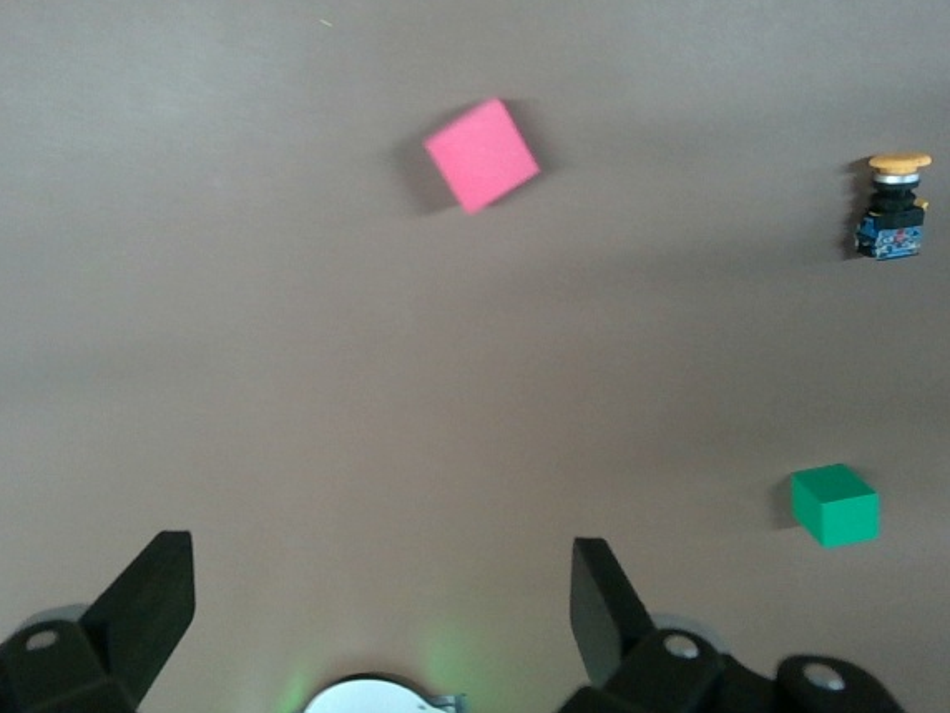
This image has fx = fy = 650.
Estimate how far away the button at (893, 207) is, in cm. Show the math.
Real size ≈ 8.0 cm
Opposite edges: (885, 258), (902, 154)
Size in pixels = √((902 − 885)² + (258 − 154)²) = 105 px
Depth = focal length × real size ÷ size in pixels = 650 × 8.0 ÷ 105 = 49.5 cm
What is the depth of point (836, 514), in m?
0.568
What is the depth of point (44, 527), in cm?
61.9
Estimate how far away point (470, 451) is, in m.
0.595
